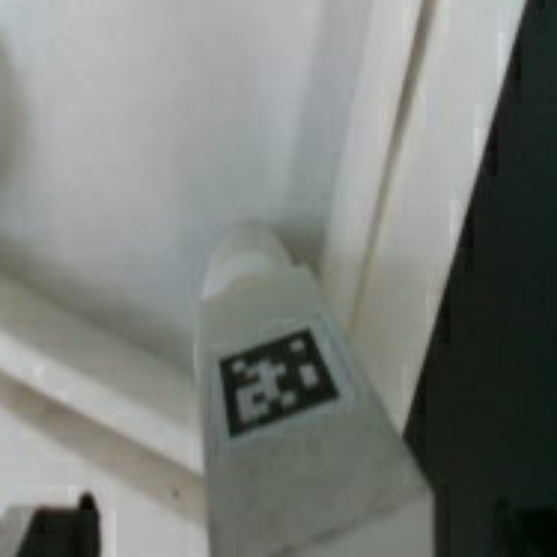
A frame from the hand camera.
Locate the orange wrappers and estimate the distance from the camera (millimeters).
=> I don't see any orange wrappers in this image.
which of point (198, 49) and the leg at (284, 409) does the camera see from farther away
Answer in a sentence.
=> For point (198, 49) versus the leg at (284, 409), the deeper object is point (198, 49).
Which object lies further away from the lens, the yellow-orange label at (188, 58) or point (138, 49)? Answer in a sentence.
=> I don't see the yellow-orange label anywhere in the frame.
